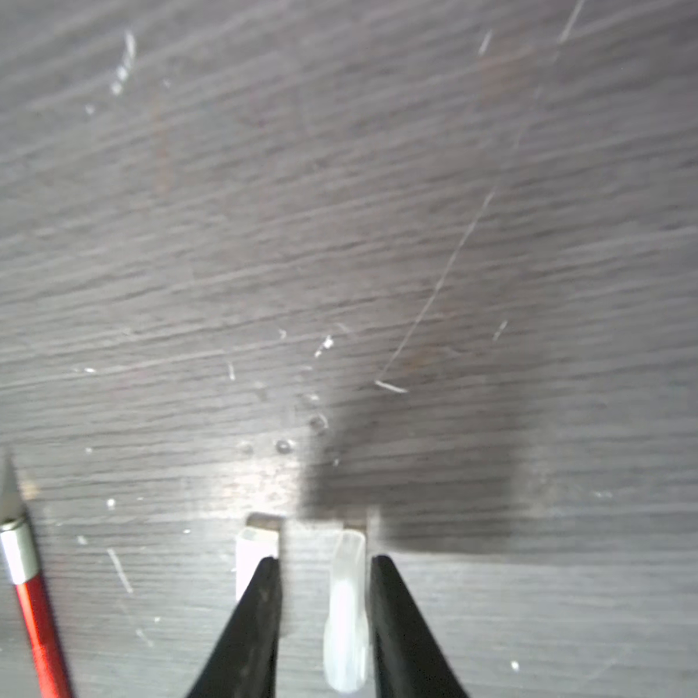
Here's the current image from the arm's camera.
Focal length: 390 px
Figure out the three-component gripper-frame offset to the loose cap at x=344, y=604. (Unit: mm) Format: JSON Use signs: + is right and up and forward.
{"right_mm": 2, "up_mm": -21, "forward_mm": 6}
